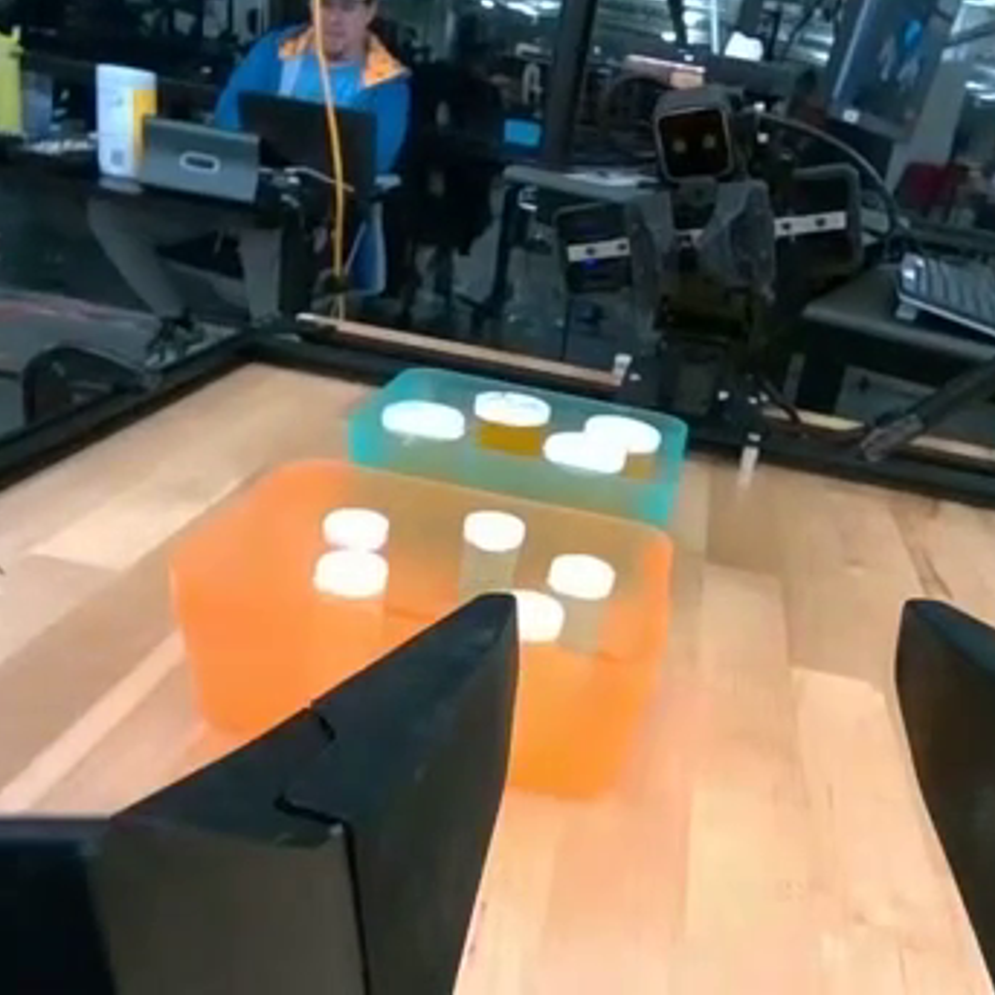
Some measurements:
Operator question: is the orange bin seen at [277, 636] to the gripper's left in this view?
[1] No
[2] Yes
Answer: 2
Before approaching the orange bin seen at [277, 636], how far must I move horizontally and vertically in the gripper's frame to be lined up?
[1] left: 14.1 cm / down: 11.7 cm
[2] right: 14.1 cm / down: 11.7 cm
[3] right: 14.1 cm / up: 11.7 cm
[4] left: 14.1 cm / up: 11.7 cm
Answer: 1
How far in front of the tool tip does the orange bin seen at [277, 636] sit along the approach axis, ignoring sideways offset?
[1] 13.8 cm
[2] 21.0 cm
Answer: 2
